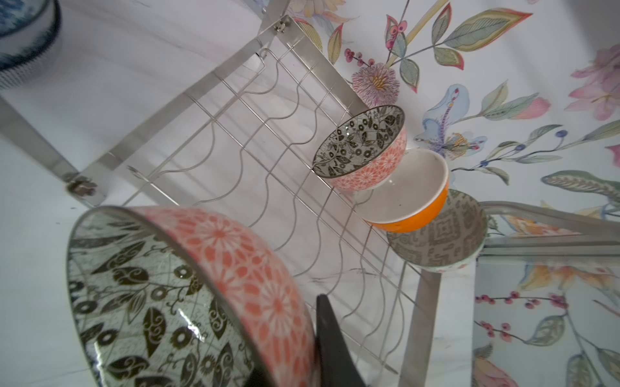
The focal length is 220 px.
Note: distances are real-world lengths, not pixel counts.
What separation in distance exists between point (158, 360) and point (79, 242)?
64 millimetres

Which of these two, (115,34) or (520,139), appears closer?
(115,34)

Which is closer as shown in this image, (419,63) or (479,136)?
(419,63)

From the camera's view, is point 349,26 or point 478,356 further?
point 478,356

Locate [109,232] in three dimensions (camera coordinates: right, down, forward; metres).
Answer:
(-0.074, 0.017, 0.083)

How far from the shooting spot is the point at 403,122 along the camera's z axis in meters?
0.219

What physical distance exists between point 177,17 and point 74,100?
151mm

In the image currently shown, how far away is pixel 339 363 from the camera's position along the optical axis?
6.0 centimetres

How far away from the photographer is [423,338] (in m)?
0.266

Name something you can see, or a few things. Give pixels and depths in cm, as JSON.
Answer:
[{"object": "black-and-white floral bowl", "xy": [167, 301], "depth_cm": 10.8}]

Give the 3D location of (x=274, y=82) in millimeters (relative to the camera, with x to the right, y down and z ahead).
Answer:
(-41, -140, 314)

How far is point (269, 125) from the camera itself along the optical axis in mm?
290

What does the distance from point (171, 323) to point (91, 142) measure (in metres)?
0.184

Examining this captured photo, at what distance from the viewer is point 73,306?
0.087m

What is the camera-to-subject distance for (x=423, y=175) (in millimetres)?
269

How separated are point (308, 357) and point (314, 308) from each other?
0.220 m

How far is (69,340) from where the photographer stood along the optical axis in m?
0.165

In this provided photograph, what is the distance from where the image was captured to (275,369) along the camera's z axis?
5.3cm
